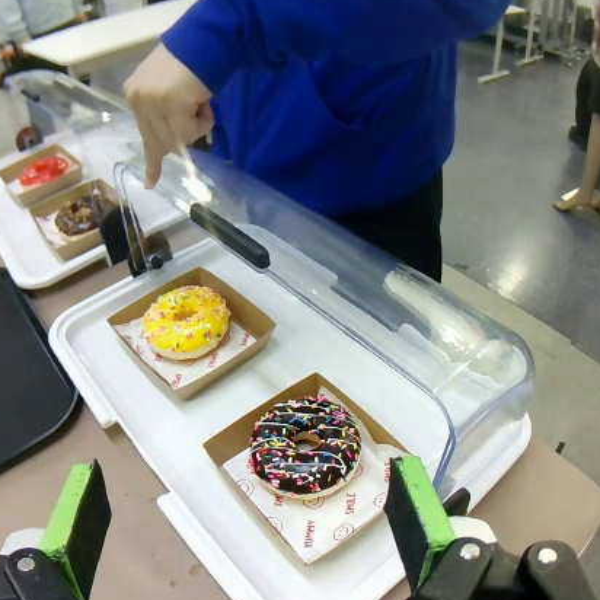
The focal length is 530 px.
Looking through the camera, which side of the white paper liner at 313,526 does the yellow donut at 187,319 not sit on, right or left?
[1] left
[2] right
2
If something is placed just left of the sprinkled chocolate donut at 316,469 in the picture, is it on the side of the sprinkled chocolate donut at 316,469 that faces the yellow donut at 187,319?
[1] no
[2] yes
2
